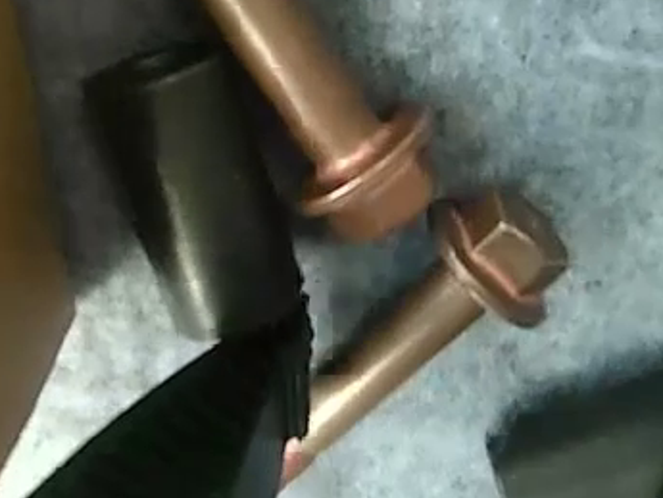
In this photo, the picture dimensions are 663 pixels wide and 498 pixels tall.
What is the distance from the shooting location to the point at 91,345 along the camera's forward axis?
13.2 centimetres

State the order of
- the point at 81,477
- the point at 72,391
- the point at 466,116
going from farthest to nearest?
the point at 72,391
the point at 466,116
the point at 81,477

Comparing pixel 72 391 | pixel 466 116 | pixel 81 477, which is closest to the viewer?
pixel 81 477

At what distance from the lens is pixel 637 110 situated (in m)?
0.12

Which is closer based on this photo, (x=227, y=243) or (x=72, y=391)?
(x=227, y=243)

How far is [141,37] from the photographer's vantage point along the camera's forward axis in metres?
0.11

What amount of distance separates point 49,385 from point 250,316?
42mm

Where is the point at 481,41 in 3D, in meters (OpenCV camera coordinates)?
(0.019, -0.027, 0.110)

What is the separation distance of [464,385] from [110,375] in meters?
0.05

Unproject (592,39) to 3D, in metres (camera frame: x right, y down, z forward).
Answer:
(0.034, -0.027, 0.110)

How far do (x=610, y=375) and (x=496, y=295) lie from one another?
0.03m

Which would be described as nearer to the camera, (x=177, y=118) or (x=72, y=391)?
(x=177, y=118)

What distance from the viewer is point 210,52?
0.336 ft

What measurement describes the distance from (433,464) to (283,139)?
6.2 cm

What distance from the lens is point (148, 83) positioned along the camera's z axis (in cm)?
9.9

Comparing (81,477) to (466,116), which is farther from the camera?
(466,116)

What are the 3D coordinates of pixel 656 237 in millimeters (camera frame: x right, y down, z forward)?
(47, -2, 123)

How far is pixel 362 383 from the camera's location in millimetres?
128

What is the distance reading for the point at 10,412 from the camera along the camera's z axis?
101 millimetres

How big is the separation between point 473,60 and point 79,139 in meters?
0.05

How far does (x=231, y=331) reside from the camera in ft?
0.37

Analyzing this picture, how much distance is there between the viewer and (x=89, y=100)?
0.11 metres
